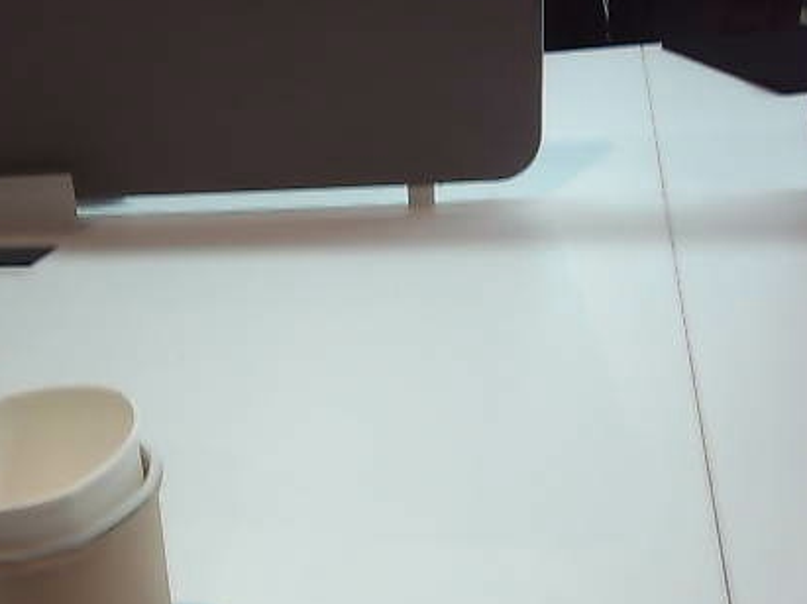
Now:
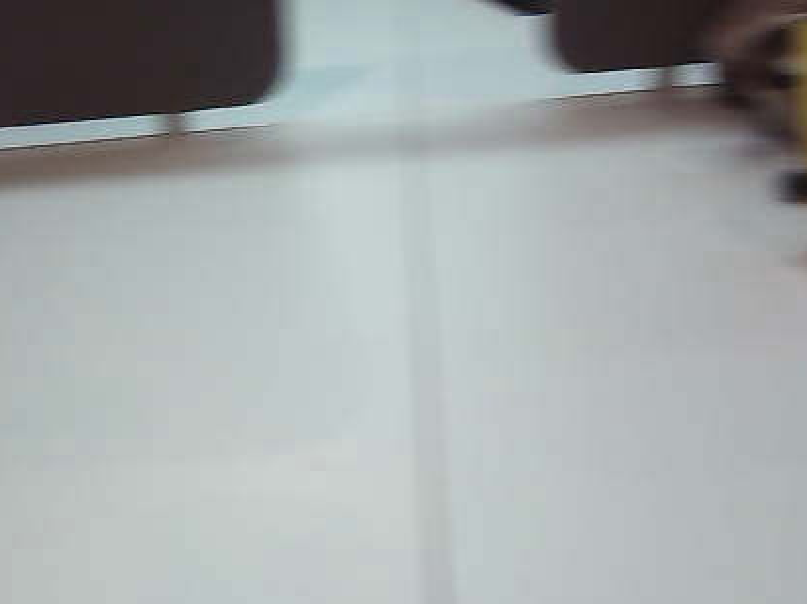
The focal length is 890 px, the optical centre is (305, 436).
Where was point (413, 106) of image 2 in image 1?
[667, 189]
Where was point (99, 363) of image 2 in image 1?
[369, 432]
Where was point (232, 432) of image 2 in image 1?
[504, 517]
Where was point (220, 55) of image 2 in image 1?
[479, 134]
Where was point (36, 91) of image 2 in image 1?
[301, 159]
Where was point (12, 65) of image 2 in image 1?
[283, 136]
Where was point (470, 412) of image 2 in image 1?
[752, 526]
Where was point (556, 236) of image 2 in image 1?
out of view
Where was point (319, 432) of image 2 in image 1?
[592, 528]
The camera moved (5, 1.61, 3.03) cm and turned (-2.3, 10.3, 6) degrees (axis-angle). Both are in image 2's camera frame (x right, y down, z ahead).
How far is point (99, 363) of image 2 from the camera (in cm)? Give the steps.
Same point in image 1: (369, 432)
Lens distortion: small
With the camera's turn undone = (369, 432) rotated by (2.3, -10.3, -6) degrees = (206, 398)
Shift in x = 206 - 99 = 107 px
Pixels from centre = 206 - 305 = -99 px
Depth = (focal length * move right - pixels from centre * move ahead) / shift = (890 * 5 - (-99) * 3.03) / 107 = (4450 - (-299.97)) / 107 = 4749.97 / 107 = 44.4 cm
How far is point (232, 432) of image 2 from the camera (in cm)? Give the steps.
Same point in image 1: (504, 517)
Lens distortion: small
With the camera's turn undone = (504, 517) rotated by (2.3, -10.3, -6) degrees = (346, 467)
Shift in x = 346 - 232 = 114 px
Pixels from centre = 346 - 305 = 41 px
Depth = (focal length * move right - pixels from centre * move ahead) / shift = (890 * 5 - 41 * 3.03) / 114 = (4450 - 124.23) / 114 = 4325.77 / 114 = 37.9 cm
